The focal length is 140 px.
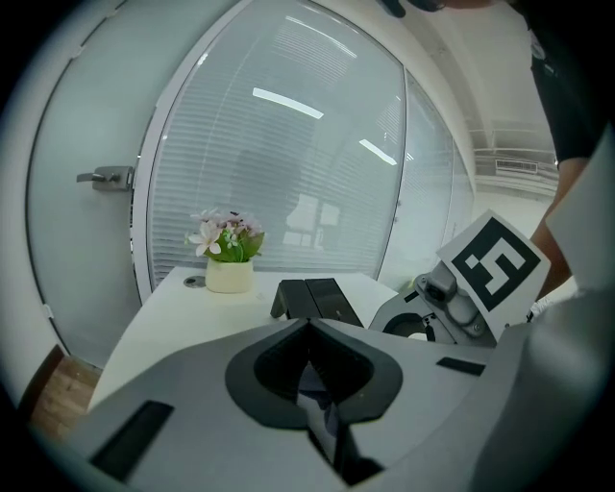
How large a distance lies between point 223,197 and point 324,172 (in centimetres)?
38.7

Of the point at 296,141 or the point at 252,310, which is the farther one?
the point at 296,141

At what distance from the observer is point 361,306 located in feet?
1.366

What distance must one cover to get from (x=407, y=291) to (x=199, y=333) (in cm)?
31.6

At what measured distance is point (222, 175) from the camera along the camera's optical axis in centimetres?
39.8

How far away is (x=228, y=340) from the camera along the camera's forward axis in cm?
6.7

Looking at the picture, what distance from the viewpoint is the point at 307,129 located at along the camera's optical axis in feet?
1.520

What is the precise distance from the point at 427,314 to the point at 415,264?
1.209m

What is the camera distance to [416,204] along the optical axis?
2.786 ft

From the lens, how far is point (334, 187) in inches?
22.82

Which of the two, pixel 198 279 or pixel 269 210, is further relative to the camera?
pixel 269 210

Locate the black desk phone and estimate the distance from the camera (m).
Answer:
(312, 298), 0.238 m

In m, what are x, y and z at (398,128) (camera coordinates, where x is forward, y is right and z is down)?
(0.637, 0.540, -0.714)

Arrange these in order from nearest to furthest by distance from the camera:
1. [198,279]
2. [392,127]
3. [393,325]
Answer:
1. [393,325]
2. [198,279]
3. [392,127]

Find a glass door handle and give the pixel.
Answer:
(104, 178)

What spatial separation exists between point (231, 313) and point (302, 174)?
0.498 m

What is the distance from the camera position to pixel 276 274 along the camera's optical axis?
0.517 meters

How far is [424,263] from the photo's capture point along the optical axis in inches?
44.36

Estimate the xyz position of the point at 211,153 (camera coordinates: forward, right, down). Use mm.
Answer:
(361, -303, -298)
